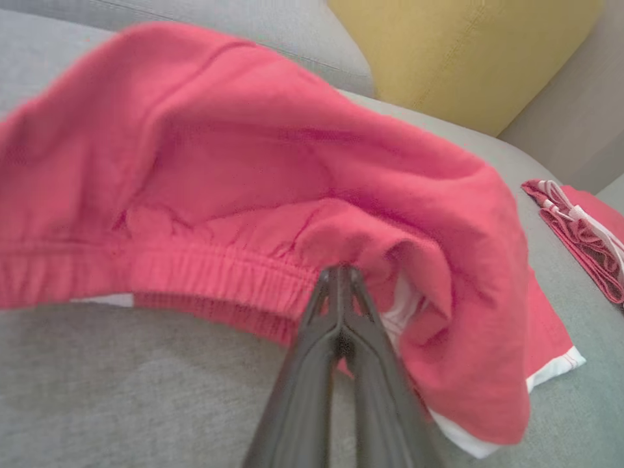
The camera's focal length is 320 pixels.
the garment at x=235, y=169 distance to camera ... 109 millimetres
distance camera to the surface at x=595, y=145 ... 581 millimetres
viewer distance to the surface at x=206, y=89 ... 92 millimetres
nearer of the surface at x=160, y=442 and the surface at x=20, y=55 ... The surface at x=160, y=442
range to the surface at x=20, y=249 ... 94 millimetres
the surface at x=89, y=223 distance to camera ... 106 millimetres
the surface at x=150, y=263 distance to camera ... 109 millimetres
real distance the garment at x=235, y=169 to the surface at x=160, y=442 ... 94 millimetres
